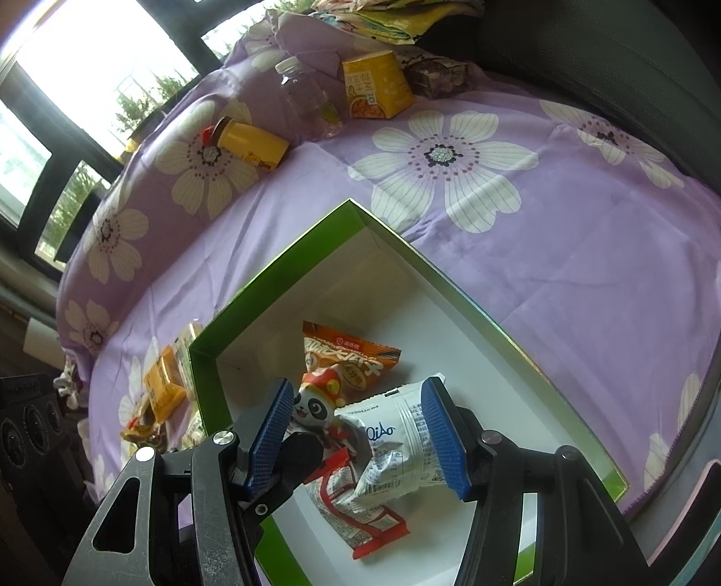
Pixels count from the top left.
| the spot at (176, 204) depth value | 0.471m |
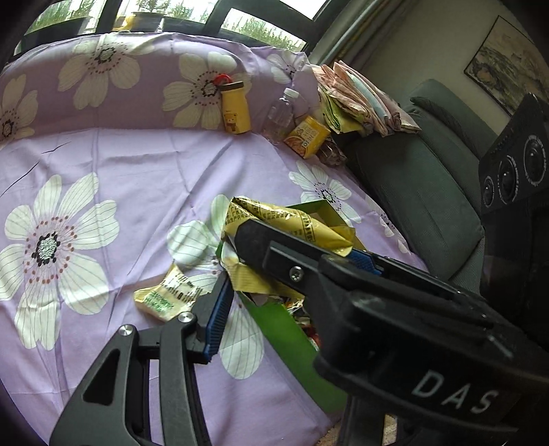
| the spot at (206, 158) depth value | 0.392m |
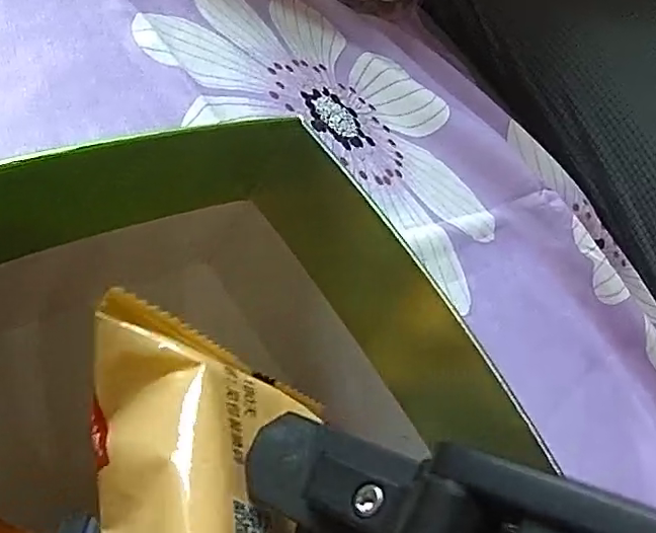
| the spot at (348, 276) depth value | 0.182m |
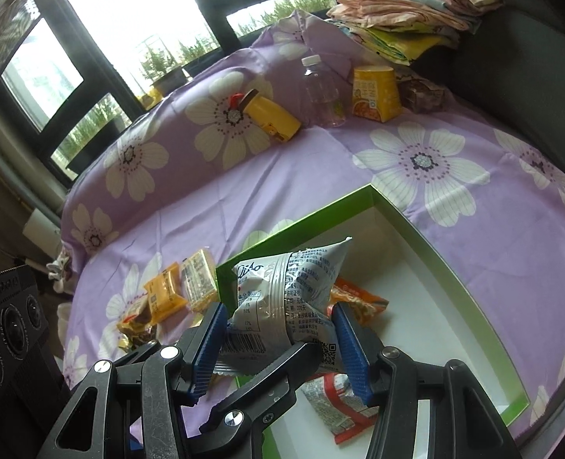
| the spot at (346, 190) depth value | 0.359m |
